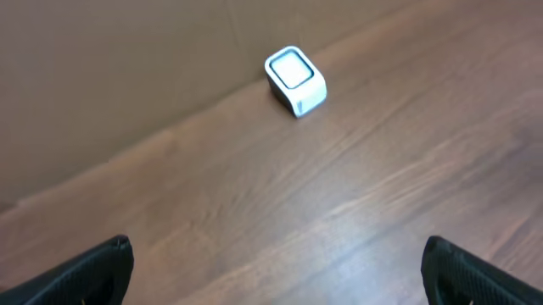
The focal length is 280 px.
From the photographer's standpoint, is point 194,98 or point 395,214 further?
point 194,98

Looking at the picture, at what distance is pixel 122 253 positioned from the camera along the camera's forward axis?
0.090 meters

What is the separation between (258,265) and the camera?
0.466 meters

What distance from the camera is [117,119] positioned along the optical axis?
0.624 m

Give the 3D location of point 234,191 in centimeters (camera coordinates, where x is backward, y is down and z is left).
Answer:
(-54.5, 7.5, 7.7)

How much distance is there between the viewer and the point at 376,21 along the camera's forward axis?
72.6 centimetres

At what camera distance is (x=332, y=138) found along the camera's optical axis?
57.0 centimetres

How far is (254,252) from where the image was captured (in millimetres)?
478

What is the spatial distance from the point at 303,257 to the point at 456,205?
27.3cm

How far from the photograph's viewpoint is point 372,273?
0.432 metres

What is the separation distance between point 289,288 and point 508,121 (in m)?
0.517

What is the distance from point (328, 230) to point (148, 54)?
48.0 cm

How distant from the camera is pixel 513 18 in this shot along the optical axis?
2.166ft

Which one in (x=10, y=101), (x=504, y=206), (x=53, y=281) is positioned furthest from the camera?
(x=10, y=101)

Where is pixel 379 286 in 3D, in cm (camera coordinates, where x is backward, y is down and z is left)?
(-42.1, 20.5, -16.3)

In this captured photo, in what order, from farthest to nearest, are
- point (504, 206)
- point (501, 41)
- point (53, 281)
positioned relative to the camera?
point (501, 41) > point (504, 206) > point (53, 281)

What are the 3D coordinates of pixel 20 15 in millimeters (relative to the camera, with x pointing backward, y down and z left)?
(-420, -212, 388)

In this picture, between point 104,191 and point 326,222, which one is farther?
point 104,191

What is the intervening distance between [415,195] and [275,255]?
0.875 ft

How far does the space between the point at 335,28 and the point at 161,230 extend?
616 mm

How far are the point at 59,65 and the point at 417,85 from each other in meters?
0.712

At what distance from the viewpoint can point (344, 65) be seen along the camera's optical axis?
669 mm
